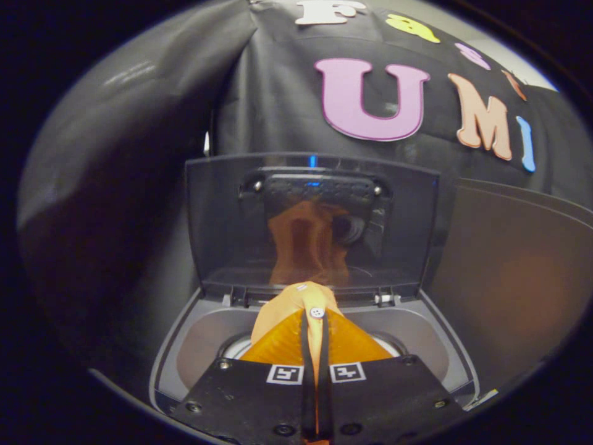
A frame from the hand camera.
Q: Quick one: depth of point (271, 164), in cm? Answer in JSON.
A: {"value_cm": 22.5}
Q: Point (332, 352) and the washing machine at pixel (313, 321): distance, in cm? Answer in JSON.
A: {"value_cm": 3.5}
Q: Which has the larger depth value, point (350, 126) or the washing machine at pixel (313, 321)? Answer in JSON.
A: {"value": "point (350, 126)"}
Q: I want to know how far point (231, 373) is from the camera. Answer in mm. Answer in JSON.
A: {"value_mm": 52}
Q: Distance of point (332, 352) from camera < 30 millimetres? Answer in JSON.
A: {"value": false}
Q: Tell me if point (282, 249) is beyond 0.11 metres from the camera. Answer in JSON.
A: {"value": true}
